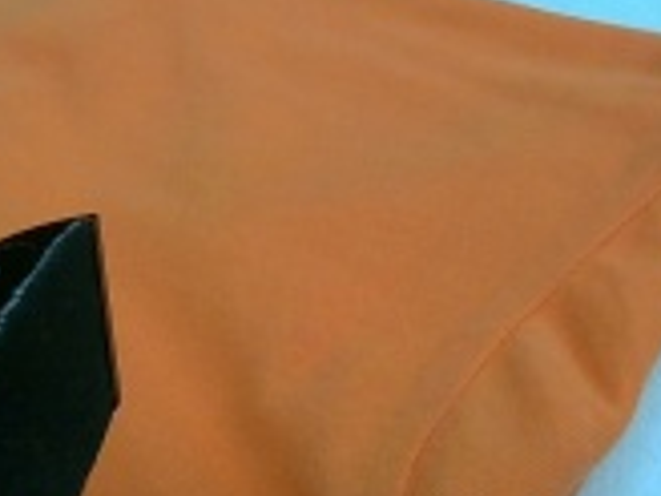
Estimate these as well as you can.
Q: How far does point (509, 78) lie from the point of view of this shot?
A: 0.269m.
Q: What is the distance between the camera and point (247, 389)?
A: 0.177m.
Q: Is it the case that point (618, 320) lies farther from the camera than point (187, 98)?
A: No.
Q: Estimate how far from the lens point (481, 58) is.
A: 0.280m.
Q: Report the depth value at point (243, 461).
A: 0.163m.
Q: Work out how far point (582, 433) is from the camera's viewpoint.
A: 0.156m.
